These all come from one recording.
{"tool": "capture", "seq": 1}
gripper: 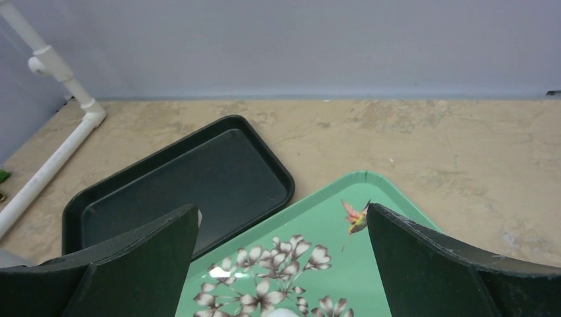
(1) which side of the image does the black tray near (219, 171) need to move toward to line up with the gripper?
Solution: Right
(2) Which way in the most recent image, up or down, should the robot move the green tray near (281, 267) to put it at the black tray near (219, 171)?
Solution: Up
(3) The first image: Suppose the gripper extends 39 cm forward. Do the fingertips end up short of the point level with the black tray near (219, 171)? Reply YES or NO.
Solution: NO
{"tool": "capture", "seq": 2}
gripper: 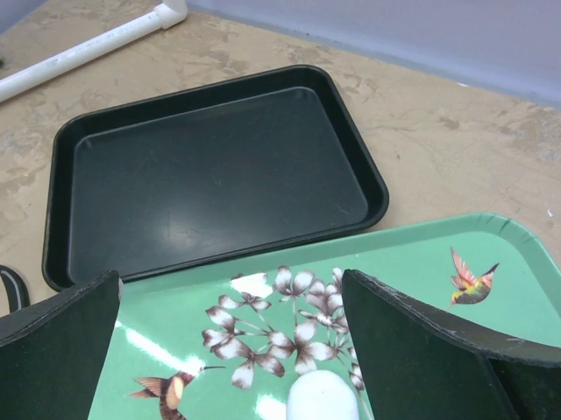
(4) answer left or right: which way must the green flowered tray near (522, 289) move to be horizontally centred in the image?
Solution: Left
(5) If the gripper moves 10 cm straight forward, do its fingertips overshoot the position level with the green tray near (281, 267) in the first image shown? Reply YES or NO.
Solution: YES
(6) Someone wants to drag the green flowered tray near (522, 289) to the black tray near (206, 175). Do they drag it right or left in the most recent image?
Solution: Left
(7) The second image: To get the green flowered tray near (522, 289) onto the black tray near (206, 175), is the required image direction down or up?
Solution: Up
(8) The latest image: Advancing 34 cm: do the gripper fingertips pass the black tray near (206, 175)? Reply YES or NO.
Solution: YES
